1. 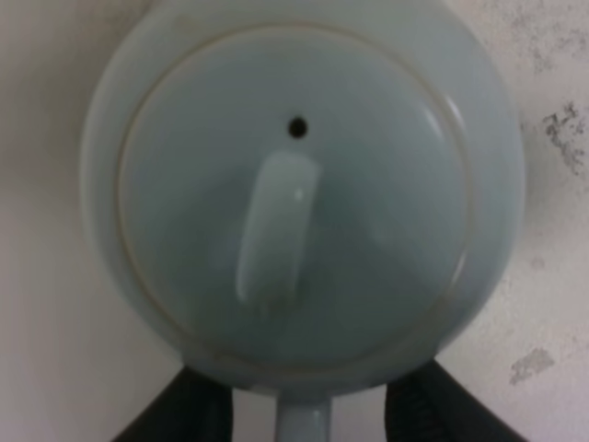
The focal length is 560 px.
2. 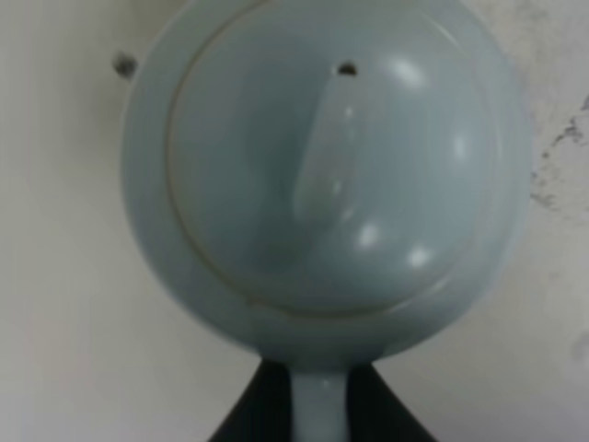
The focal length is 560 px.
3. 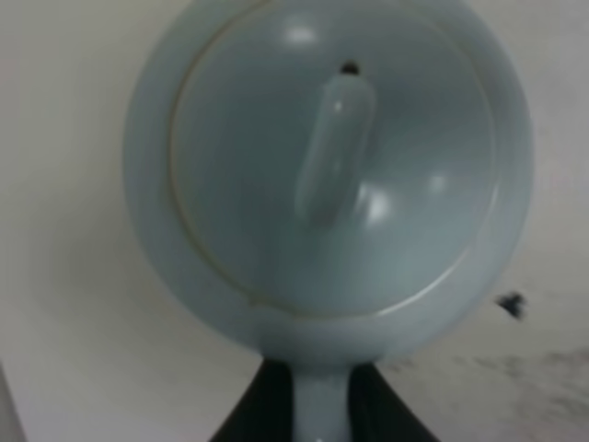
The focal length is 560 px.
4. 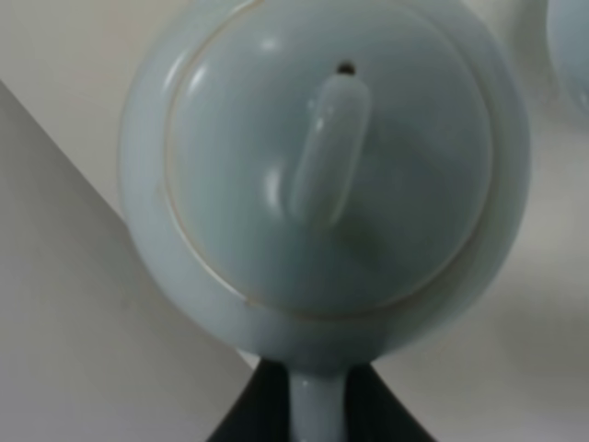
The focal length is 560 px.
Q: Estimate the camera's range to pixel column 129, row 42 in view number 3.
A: 23.7 cm
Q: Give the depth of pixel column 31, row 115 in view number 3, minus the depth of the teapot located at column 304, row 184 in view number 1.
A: 19.7 cm
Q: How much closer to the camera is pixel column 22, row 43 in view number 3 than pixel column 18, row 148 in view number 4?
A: 10.4 cm
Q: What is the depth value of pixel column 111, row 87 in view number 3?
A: 24.6 cm
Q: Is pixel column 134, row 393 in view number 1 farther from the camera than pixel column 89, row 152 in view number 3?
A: No
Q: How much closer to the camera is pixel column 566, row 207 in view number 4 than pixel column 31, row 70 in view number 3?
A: 8.1 cm
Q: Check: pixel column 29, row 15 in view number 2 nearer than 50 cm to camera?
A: Yes
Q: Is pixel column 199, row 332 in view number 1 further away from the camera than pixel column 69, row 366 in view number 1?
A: No
